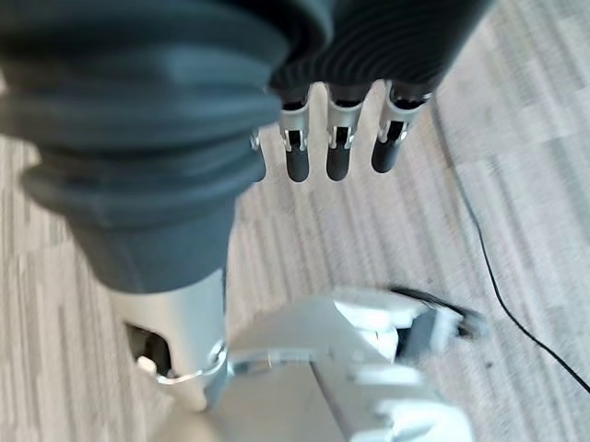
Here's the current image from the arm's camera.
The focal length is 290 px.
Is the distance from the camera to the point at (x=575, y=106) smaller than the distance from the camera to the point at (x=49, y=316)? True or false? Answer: True
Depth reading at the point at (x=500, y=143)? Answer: 574 millimetres
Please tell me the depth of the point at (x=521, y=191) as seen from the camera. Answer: 555 millimetres
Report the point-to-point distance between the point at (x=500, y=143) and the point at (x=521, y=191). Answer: 102 millimetres
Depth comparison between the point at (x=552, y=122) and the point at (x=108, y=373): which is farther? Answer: The point at (x=108, y=373)
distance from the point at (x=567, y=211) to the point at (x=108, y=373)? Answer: 1059 millimetres
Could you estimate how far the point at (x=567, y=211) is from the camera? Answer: 532 millimetres
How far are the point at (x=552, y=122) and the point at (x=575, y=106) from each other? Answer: 52 millimetres
